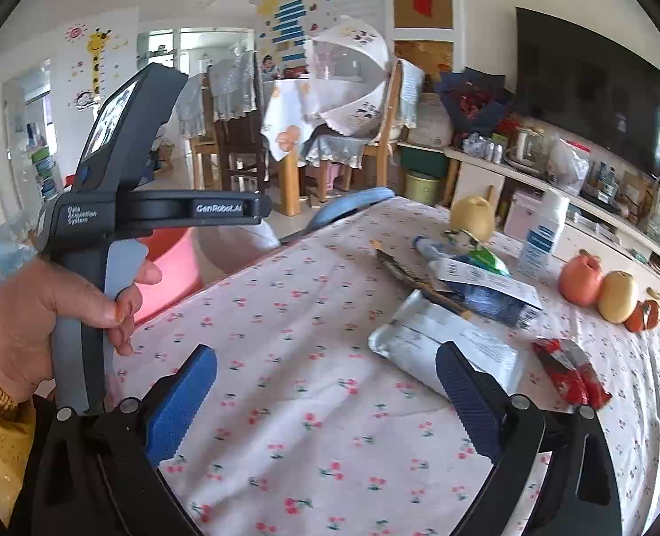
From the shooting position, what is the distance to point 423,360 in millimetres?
204

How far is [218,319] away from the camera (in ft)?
0.870

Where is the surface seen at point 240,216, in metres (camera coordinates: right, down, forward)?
(-0.050, -0.029, 0.147)

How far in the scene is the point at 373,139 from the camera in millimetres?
1312

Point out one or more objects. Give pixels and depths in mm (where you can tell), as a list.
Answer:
- white bottle (544, 239): 300 mm
- tube (429, 248): 345 mm
- red wrapper (570, 372)
- dark flat wrapper (411, 274): 311 mm

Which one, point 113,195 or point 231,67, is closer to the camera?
point 113,195

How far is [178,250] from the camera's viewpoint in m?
0.281

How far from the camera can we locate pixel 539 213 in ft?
0.973

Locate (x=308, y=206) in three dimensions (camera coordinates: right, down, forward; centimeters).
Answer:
(-13.5, -37.8, 165.8)

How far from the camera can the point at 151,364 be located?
0.209 metres

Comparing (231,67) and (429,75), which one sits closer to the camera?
(231,67)

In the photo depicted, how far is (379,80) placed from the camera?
1.126 metres

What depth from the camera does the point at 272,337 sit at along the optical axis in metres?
0.249

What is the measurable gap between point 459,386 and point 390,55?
1533 millimetres

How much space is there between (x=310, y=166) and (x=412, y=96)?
0.788 m

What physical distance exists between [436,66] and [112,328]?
6.143 ft

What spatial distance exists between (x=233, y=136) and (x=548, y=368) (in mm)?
1688

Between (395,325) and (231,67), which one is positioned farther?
(231,67)
